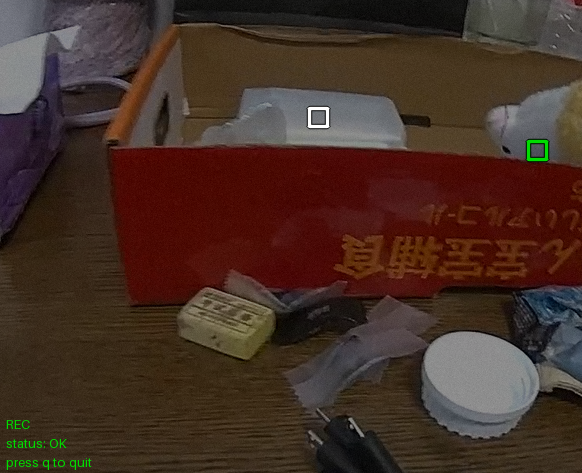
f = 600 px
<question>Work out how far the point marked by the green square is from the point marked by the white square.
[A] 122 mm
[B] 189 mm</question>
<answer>[A]</answer>
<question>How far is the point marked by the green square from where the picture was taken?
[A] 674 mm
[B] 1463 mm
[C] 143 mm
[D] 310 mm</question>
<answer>[D]</answer>
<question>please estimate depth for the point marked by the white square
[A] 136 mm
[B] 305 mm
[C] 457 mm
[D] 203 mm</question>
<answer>[B]</answer>
